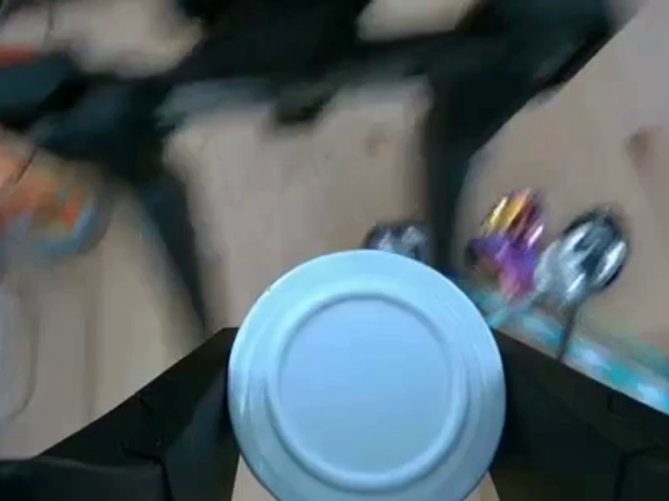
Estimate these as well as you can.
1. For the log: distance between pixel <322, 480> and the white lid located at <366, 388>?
1.5 centimetres.
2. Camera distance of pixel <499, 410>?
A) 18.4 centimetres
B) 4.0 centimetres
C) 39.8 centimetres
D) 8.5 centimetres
D) 8.5 centimetres
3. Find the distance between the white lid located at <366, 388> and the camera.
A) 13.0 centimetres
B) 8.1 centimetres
B) 8.1 centimetres
